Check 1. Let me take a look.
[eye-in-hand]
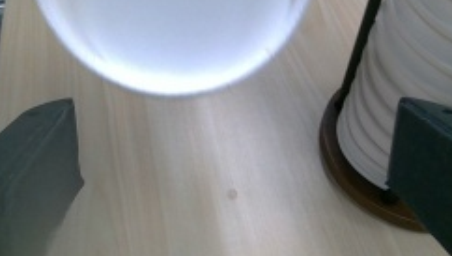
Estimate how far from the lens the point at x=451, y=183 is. Looks like 8.2 centimeters.
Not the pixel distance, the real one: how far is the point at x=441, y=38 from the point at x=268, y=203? roughly 13.1 centimeters
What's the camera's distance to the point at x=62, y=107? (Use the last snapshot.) Close to 8.6 centimeters.
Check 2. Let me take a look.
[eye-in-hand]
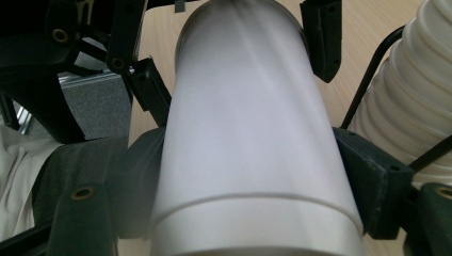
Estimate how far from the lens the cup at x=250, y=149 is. 5.7 centimeters or so.
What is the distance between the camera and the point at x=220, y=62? It's roughly 7.5 centimeters from the lens.
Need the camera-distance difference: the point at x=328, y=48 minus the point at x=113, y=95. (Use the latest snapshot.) Approximately -117.7 centimeters.
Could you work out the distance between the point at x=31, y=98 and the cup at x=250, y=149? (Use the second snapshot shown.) About 47.6 centimeters.
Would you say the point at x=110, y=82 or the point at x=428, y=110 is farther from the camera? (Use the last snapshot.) The point at x=110, y=82, it's more distant.
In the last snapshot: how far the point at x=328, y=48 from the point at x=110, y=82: Just about 145.3 centimeters.
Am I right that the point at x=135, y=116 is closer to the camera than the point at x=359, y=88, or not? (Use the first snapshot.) No
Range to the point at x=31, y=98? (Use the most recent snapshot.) Around 39.0 centimeters.
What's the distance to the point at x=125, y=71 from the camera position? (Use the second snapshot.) The point at x=125, y=71 sits about 9.6 centimeters away.
